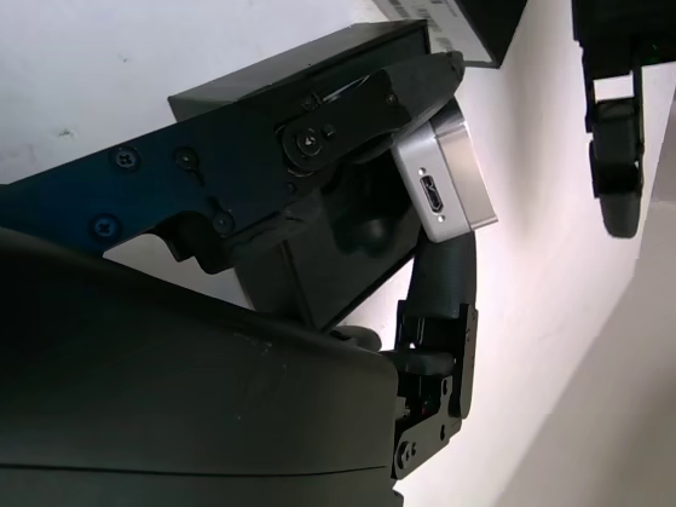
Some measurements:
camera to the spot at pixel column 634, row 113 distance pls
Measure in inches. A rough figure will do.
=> 9 inches from the camera.
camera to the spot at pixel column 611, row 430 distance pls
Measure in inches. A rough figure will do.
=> 36 inches from the camera.
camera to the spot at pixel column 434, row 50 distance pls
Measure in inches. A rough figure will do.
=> 8 inches from the camera.
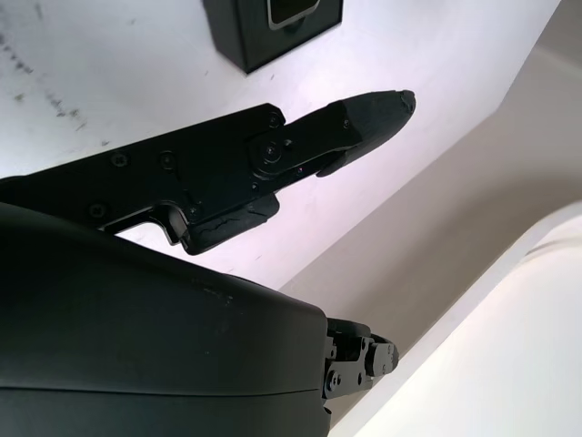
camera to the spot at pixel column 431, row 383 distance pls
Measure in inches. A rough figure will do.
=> 30 inches from the camera.
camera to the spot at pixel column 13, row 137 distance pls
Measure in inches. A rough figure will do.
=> 8 inches from the camera.
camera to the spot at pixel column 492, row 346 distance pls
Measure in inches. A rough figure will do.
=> 32 inches from the camera.
